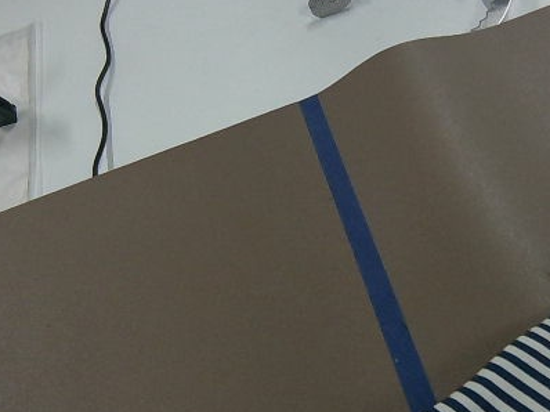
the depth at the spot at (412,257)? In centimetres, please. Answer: 26.0
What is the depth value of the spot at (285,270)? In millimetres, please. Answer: 276
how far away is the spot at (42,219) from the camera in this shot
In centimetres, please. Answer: 33.3
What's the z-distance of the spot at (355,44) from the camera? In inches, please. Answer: 19.0
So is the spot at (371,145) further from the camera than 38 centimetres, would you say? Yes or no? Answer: no
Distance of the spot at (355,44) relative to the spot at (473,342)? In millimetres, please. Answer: 304
